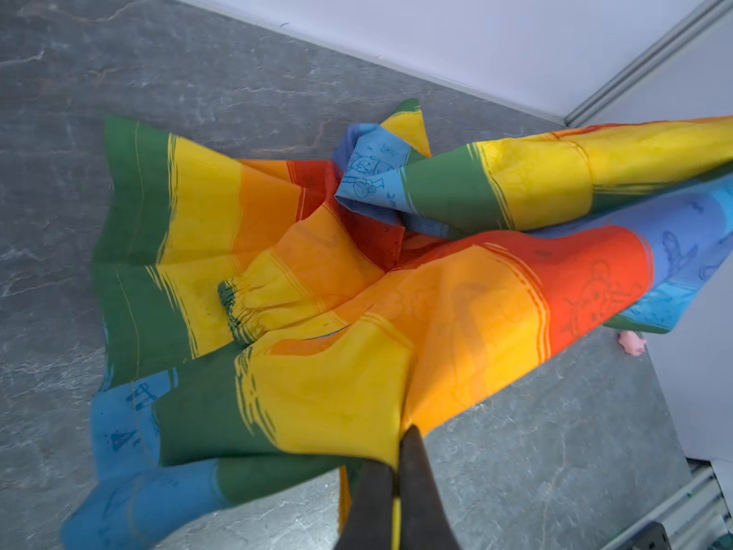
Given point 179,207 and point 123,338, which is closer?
point 123,338

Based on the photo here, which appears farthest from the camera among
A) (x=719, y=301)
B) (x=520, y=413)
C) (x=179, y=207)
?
(x=719, y=301)

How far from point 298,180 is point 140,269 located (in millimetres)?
174

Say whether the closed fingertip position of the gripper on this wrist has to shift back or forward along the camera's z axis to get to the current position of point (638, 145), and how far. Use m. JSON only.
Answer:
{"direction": "forward", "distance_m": 0.073}

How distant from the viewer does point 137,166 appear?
1.018ft

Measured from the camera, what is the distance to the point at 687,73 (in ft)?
1.785

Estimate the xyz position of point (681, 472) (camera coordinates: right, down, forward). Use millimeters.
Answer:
(544, 319, 498)

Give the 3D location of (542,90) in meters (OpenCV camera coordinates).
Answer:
(0.382, -0.374, 0.639)

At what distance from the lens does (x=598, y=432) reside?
453 millimetres

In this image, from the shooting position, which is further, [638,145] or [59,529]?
[59,529]

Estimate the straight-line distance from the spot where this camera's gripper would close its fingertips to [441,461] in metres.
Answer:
0.307

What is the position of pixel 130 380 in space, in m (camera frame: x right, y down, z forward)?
(-0.188, 0.079, 0.264)

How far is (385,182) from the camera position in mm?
224

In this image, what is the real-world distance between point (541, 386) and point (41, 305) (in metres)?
0.560

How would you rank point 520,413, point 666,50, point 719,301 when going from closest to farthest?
1. point 520,413
2. point 719,301
3. point 666,50

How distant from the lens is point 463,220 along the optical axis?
207 millimetres

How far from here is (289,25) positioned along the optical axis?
477 mm

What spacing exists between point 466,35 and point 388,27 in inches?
5.42

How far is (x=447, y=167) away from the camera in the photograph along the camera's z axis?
21.0cm

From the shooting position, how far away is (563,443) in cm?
42.1

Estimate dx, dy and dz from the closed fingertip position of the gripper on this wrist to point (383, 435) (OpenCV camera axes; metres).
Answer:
(-0.001, -0.008, -0.007)

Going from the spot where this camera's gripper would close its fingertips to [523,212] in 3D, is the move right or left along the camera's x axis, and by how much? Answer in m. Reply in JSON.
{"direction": "right", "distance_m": 0.095}

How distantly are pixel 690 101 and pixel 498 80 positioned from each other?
36.2 cm

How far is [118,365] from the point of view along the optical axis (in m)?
0.268

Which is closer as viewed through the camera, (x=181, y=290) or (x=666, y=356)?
(x=181, y=290)

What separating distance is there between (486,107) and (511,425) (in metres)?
0.531

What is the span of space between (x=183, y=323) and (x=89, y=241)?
108mm
